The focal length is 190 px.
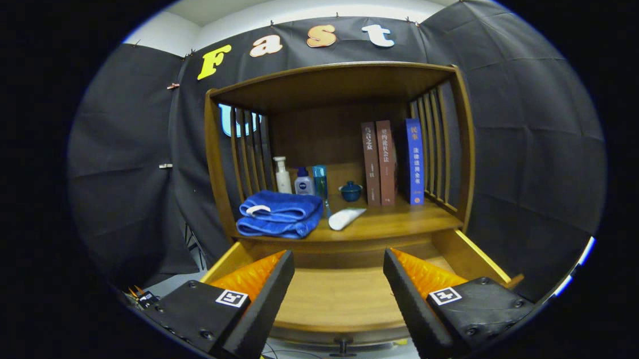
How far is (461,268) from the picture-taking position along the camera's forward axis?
0.847 feet

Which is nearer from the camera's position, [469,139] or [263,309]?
[263,309]

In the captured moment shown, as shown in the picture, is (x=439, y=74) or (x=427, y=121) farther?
(x=427, y=121)

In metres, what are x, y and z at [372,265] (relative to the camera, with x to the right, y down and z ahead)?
(0.124, 0.243, 0.395)

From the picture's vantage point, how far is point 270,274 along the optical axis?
0.334 feet

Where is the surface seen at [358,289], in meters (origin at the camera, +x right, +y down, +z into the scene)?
(0.075, 0.265, 0.321)

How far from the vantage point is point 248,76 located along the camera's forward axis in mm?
1001

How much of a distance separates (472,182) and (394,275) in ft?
1.026

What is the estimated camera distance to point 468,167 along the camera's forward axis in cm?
27.8

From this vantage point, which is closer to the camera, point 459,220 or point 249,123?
point 459,220

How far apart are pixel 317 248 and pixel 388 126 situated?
0.431m

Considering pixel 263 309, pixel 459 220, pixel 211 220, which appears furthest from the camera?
pixel 211 220

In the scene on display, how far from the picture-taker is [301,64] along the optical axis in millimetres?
962

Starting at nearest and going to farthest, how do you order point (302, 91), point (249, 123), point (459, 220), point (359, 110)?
point (459, 220), point (302, 91), point (249, 123), point (359, 110)

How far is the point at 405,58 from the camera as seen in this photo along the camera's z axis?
859mm

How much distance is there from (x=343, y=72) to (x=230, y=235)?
1.560 ft

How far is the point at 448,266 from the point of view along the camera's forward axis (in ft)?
1.020

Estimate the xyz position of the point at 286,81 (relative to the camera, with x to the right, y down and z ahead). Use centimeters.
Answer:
(-7.6, -23.5, 33.9)

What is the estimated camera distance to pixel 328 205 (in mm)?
573

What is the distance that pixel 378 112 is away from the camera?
2.000ft

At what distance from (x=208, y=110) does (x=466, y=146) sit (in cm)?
56.3

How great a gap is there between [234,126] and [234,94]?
4.48 inches

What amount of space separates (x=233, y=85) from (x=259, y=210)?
1.077ft
